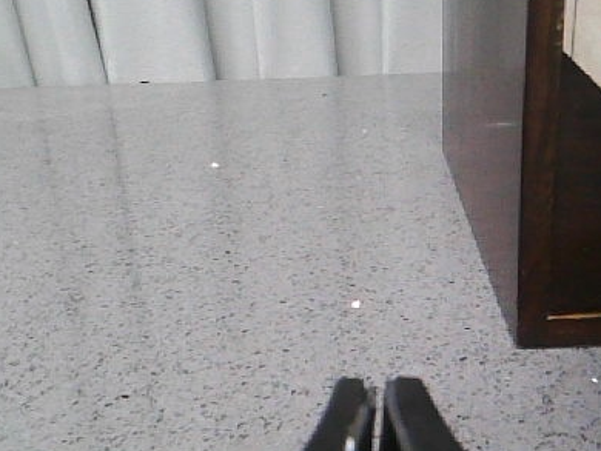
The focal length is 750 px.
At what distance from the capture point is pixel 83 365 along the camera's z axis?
1.024 ft

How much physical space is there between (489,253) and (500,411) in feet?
0.32

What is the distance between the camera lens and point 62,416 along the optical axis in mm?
282

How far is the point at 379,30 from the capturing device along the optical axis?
2.501ft

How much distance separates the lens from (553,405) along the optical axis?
0.26 metres

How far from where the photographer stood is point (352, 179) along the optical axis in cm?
48.6

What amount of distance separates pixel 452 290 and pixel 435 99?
1.153 ft

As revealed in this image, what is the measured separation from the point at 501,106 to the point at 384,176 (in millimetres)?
199

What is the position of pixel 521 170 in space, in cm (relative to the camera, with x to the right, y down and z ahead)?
(7.8, -2.0, 26.1)

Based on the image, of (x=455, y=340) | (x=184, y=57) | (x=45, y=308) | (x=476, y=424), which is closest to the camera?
(x=476, y=424)

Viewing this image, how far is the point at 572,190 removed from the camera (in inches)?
10.34

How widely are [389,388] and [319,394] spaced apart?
0.18m

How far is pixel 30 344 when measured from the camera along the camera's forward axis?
13.04 inches

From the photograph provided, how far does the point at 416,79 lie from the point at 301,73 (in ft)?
0.40

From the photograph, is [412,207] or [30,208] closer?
[412,207]

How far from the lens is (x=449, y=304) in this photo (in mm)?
329

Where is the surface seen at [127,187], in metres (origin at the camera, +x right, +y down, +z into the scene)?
(-0.112, -0.025, 0.507)

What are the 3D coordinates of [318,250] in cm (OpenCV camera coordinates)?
(0.9, 1.3, 39.2)

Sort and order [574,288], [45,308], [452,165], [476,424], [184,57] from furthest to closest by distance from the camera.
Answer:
1. [184,57]
2. [452,165]
3. [45,308]
4. [574,288]
5. [476,424]

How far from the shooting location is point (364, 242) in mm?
396

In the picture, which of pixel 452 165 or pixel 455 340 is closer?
pixel 455 340

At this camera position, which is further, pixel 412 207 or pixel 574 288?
pixel 412 207

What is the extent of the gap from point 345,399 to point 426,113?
53.8 centimetres
